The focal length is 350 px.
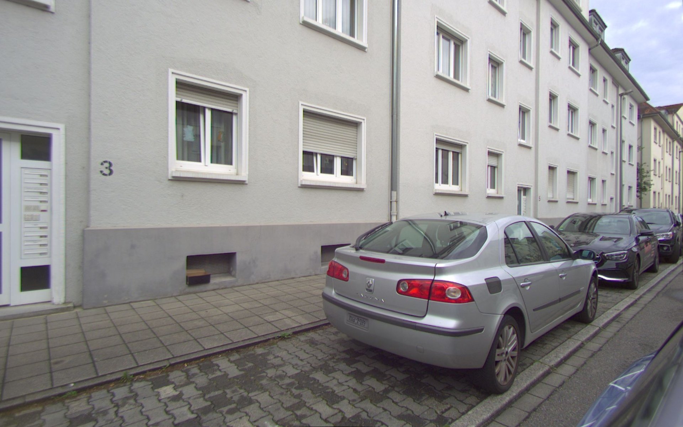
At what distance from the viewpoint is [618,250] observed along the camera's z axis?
21.7 feet

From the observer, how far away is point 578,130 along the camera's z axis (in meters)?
17.8

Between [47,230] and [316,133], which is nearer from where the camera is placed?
[47,230]

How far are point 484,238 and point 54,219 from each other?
5.15 meters

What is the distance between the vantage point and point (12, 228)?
14.6ft

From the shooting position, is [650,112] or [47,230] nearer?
[47,230]

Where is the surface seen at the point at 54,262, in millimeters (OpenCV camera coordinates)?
(-3669, 661, 4580)

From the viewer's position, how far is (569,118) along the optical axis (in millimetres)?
16531

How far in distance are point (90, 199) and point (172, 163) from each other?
1.16 metres

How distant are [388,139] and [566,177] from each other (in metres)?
12.3

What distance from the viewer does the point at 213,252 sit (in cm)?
572

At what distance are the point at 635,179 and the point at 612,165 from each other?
725 centimetres

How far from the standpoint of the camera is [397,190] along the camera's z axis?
8.65m

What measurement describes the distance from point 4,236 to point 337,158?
219 inches

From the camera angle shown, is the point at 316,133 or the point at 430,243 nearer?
the point at 430,243

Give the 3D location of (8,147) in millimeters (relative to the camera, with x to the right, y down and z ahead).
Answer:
(-4138, -750, 4440)

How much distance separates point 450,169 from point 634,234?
450 cm

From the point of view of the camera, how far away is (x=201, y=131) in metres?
5.96

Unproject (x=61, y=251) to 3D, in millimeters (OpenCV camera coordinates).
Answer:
(-3598, 527, 4612)

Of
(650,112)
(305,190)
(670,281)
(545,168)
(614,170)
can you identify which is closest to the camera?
(305,190)

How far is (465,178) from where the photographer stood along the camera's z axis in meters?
10.7

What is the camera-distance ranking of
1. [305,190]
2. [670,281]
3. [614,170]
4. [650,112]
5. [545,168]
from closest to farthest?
[305,190] → [670,281] → [545,168] → [614,170] → [650,112]

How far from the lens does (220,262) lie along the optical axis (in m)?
6.07
